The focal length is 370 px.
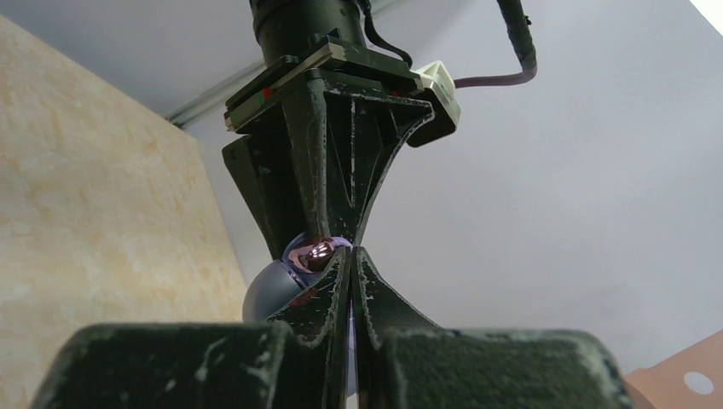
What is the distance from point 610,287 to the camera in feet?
1.85

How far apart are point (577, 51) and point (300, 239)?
71.6 centimetres

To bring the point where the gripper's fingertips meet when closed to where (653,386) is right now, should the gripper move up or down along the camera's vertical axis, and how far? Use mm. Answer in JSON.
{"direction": "down", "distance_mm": 142}

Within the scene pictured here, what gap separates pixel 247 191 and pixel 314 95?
6.2 centimetres

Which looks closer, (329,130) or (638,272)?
(329,130)

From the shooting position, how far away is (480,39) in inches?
27.66

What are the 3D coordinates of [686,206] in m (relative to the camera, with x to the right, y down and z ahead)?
(0.503, -0.001, 0.564)

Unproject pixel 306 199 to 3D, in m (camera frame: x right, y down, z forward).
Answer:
(-0.023, -0.003, 0.155)

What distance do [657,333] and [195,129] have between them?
0.91 meters

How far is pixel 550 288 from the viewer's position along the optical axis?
58.2 cm

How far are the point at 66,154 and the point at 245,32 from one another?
39.8cm

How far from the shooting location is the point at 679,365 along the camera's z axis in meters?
0.34

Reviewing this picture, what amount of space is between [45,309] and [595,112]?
2.585ft

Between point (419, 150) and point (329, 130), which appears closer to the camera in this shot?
point (329, 130)

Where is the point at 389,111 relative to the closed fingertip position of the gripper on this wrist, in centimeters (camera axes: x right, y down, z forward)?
(1.8, -7.1, 4.6)

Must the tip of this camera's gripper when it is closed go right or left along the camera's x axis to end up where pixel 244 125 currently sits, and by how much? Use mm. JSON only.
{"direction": "left", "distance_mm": 53}

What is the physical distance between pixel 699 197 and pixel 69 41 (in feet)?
3.29

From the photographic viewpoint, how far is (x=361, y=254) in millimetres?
134

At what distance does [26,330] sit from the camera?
0.986ft

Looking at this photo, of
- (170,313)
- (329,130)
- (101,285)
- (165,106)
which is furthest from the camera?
(165,106)

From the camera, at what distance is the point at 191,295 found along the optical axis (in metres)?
0.52

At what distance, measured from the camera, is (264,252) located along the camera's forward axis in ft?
2.31

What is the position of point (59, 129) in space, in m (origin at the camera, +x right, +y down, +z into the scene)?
(-0.367, -0.094, 0.441)

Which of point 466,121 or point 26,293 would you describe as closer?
point 26,293

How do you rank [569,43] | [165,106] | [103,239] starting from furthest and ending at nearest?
[165,106], [569,43], [103,239]

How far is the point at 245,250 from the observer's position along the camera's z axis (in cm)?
71.2

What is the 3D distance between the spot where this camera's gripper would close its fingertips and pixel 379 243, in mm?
516
